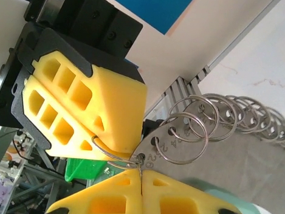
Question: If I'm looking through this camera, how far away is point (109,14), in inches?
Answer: 5.8in

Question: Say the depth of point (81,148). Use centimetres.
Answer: 10.6cm

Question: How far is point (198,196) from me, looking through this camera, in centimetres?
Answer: 7.1cm

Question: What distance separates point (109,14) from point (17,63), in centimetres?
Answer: 6.2cm

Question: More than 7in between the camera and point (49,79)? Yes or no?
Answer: no

